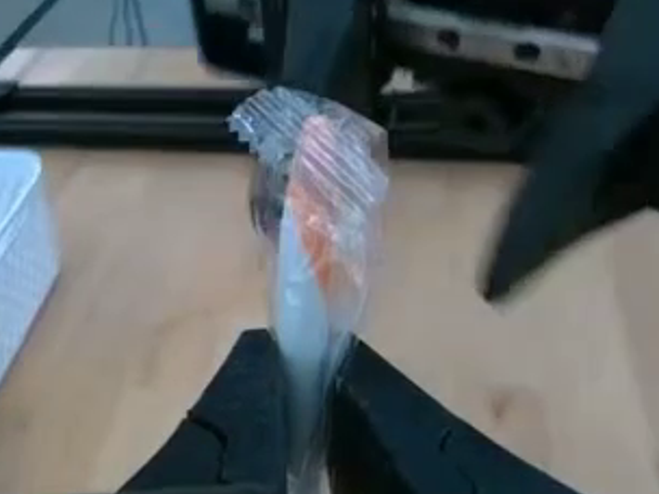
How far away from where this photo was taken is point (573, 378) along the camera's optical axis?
0.405m

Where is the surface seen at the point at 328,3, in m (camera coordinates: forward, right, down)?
(0.163, -0.001, -0.057)

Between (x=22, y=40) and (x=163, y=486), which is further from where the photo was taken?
(x=22, y=40)

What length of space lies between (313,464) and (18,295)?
36.3 cm

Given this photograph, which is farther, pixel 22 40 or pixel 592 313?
pixel 22 40

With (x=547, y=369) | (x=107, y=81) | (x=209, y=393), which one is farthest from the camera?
(x=107, y=81)

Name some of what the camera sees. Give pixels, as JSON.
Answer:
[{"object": "orange accent", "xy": [311, 209]}]

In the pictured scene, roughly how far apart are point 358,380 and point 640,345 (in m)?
0.375

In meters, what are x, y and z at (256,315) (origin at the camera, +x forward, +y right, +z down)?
(0.441, -0.047, 0.043)

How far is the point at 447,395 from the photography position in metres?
0.396

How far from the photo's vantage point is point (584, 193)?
132 millimetres

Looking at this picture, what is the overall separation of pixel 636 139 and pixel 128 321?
0.355 meters

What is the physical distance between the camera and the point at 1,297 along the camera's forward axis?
38.6 centimetres

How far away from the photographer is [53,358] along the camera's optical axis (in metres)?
0.417

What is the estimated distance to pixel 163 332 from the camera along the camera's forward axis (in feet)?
1.418

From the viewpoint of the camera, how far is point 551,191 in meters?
0.130

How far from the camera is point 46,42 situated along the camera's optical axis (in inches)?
102.81

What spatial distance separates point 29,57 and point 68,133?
0.600 ft
